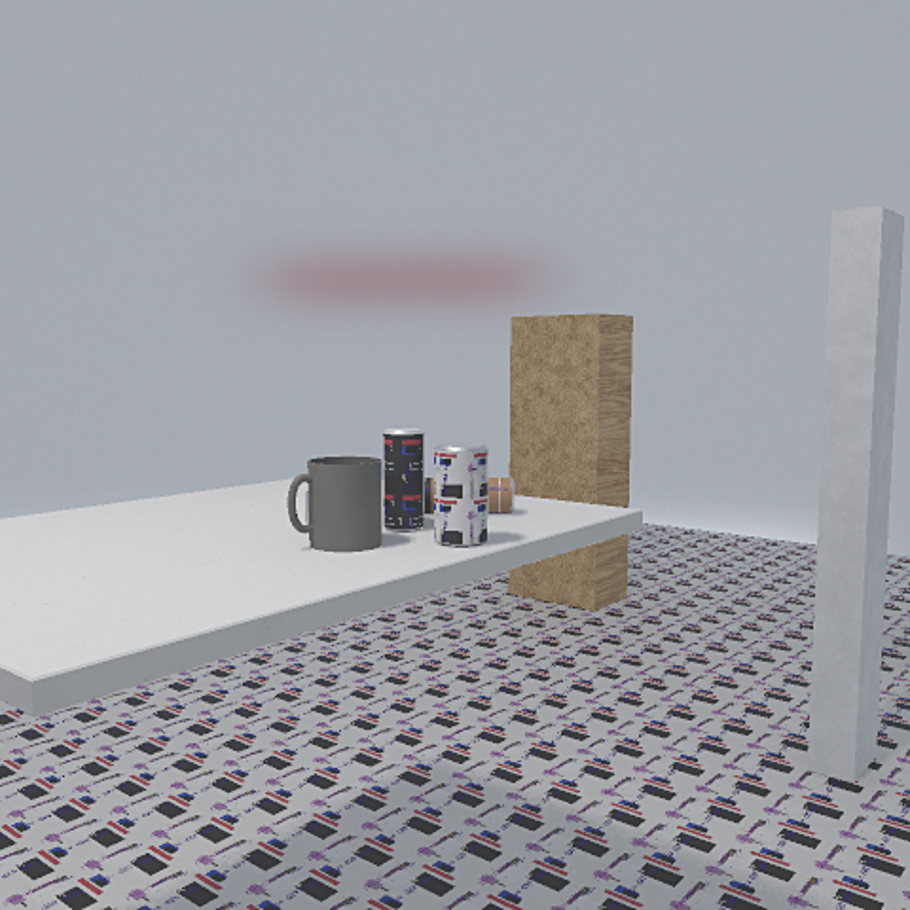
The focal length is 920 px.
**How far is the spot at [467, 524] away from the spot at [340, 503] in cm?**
Roughly 15.5 centimetres

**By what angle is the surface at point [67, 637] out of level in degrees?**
Roughly 0 deg

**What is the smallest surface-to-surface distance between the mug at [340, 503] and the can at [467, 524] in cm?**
Roughly 6.4 centimetres

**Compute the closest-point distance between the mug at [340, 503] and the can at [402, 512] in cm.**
Roughly 5.1 centimetres

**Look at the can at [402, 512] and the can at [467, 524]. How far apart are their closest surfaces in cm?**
Roughly 5.5 centimetres

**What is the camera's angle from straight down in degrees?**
Roughly 84 deg

